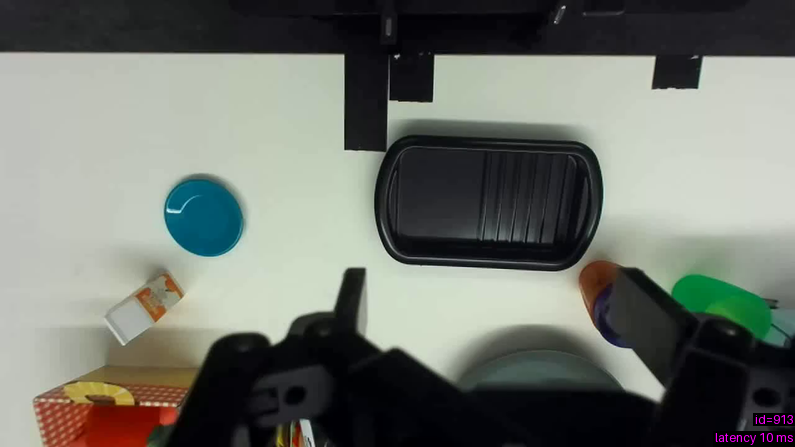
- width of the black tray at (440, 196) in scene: 15 centimeters
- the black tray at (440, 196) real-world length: 26 centimeters
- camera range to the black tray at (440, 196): 55 centimeters
